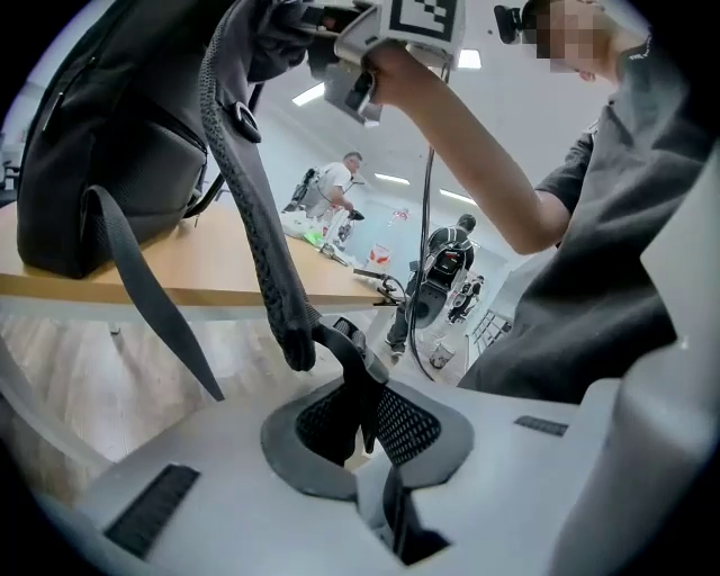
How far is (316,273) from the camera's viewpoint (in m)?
0.422

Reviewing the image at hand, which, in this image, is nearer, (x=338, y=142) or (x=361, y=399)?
(x=361, y=399)

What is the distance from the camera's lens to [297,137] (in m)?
3.398

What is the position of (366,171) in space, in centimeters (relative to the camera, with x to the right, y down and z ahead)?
(19.1, -400.9, 520.8)

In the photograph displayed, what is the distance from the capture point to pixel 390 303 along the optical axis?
555mm

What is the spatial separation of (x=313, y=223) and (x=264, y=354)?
2.922 ft

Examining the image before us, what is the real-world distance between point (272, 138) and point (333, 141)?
1659 millimetres

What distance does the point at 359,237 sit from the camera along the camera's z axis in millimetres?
6078

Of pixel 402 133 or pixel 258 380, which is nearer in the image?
pixel 258 380

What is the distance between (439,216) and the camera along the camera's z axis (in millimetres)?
4848

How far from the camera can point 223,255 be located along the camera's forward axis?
24.8 cm

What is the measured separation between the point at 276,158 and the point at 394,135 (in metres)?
2.971

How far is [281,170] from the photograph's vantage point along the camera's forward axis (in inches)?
143.77

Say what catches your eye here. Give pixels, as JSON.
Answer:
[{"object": "pack", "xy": [101, 146]}, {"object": "black backpack strap", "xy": [261, 235]}]

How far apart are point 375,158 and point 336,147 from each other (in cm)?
137.9

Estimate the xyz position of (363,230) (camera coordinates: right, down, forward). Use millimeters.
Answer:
(120, -2093, 6003)

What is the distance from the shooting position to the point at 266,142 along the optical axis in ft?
9.808

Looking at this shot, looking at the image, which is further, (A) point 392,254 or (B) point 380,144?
(B) point 380,144
